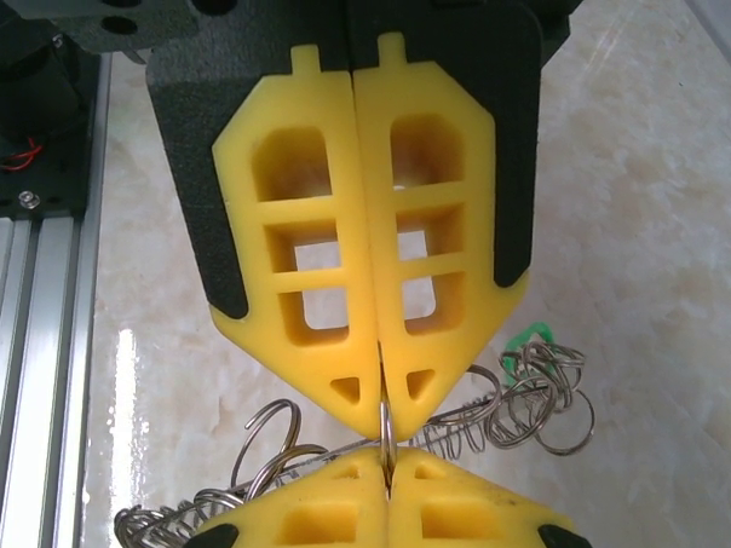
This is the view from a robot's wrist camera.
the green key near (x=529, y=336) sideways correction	Right 113 mm.
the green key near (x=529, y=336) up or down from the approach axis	Down.
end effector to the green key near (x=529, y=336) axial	258 mm.
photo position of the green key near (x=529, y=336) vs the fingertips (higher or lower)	Higher.
